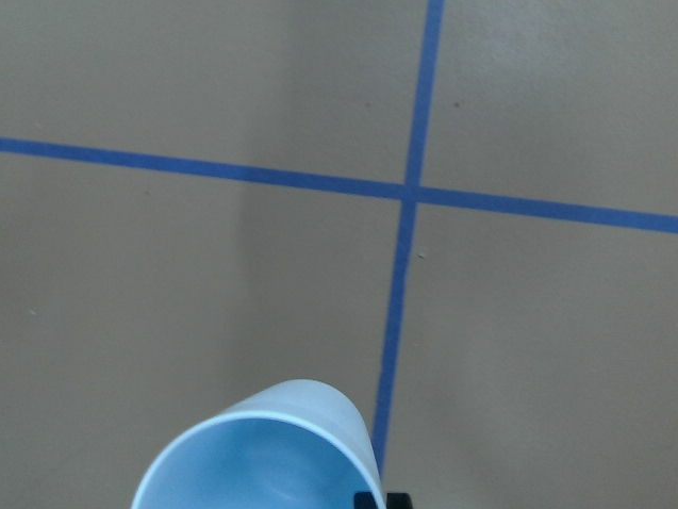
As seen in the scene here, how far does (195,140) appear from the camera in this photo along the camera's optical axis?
0.32m

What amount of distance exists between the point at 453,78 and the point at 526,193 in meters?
0.08

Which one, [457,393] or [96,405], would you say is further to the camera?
[96,405]

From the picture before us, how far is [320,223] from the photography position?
310 mm

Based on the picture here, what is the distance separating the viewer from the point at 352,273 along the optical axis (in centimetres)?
30.9

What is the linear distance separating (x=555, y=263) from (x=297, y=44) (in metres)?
0.21

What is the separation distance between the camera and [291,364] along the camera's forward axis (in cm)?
31.6

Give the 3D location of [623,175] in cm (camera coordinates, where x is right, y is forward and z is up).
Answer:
(16.5, 28.4, 4.6)

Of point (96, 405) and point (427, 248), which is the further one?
point (96, 405)

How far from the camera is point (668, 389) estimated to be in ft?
0.93

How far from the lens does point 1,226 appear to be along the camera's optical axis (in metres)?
0.34

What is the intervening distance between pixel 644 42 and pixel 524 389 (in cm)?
21.3

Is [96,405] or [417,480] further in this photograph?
[96,405]

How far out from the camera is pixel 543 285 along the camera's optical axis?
0.959ft

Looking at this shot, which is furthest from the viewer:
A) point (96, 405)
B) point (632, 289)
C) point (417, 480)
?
point (96, 405)

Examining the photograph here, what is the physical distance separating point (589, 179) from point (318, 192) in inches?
6.32

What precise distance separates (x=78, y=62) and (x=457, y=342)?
12.24 inches

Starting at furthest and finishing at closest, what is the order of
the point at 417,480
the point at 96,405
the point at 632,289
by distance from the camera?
the point at 96,405 > the point at 417,480 > the point at 632,289

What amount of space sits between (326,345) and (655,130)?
9.10 inches

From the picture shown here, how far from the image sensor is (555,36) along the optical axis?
0.937 ft

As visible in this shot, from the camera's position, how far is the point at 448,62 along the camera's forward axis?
0.971 ft

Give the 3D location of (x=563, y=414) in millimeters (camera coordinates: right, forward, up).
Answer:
(134, 293, -96)

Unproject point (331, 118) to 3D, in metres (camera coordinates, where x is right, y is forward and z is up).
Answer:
(-0.005, 0.308, 0.085)
